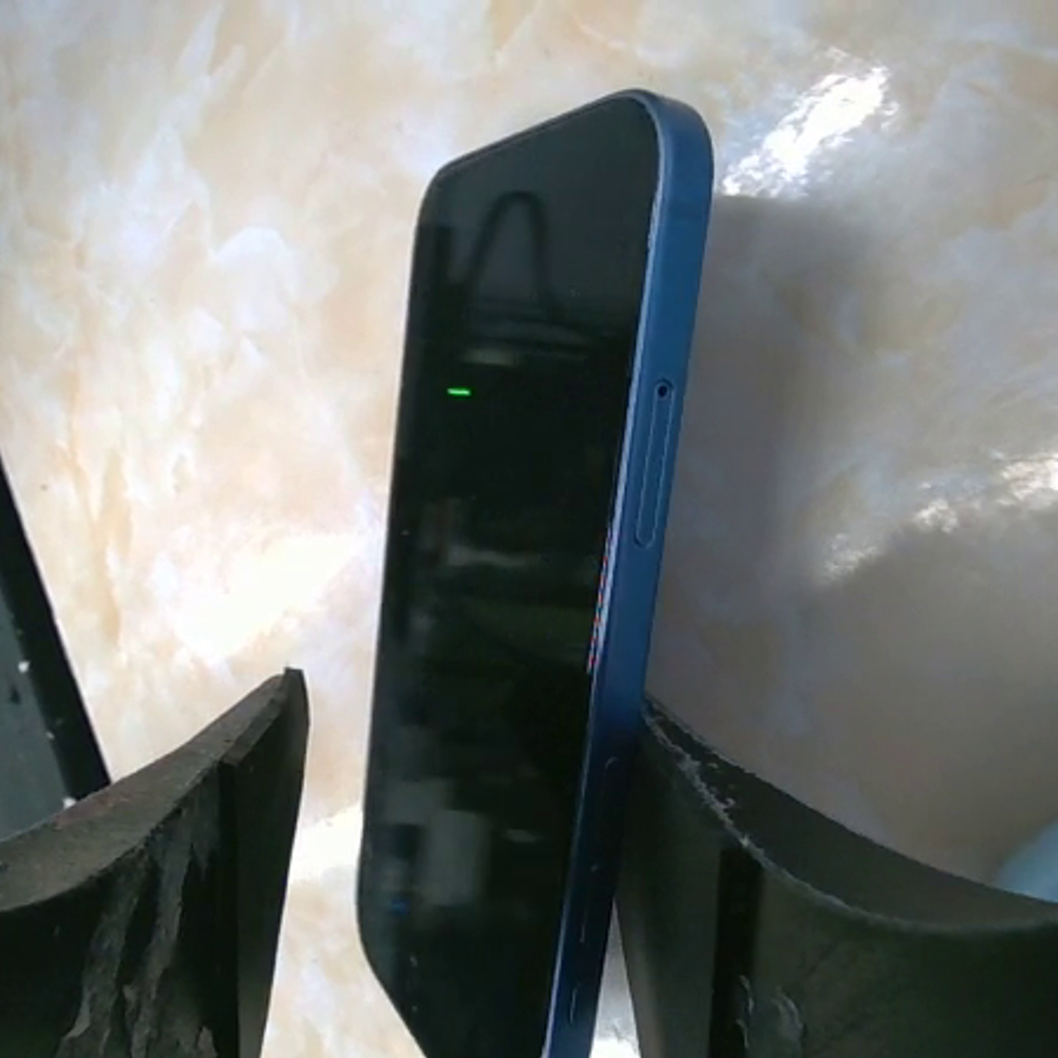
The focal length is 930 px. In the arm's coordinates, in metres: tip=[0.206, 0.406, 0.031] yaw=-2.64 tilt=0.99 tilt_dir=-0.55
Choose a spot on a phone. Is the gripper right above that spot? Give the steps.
Phone: at (561, 236)
Where the gripper would land: (452, 698)
Gap right in the image ≈ 0.027 m
Gap up in the image ≈ 0.065 m
Image right, in the arm's axes = (cos(yaw), sin(yaw)) = (cos(-2.64), sin(-2.64)) = (-0.877, -0.481)
Image up, in the arm's axes = (-sin(yaw), cos(yaw)) = (0.481, -0.877)
Move = gap right * image right + gap up * image up = 0.027 * (-0.877, -0.481) + 0.065 * (0.481, -0.877) = (0.008, -0.070) m
New position = tip + move = (0.206, 0.406) + (0.008, -0.070) = (0.214, 0.336) m
Length of the move = sqrt(0.008^2 + (-0.070)^2) = 0.070 m
Lined up (within 0.02 m)? 0.070 >= 0.02, so no
